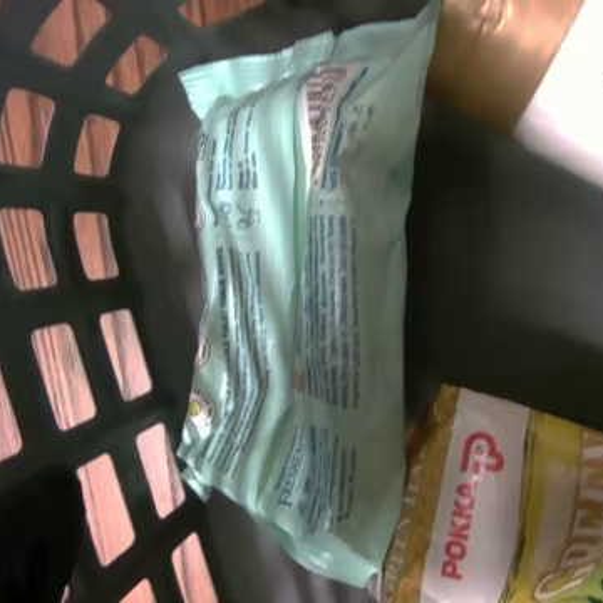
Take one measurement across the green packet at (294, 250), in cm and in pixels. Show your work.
Actual size: about 12.4 cm
Endpoints: (274, 532), (310, 39)
Apparent size = sqrt((310 - 274)^2 + (532 - 39)^2) = 494 px
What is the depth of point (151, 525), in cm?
15.2
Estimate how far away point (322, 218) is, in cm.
11.7
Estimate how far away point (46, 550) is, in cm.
8.4
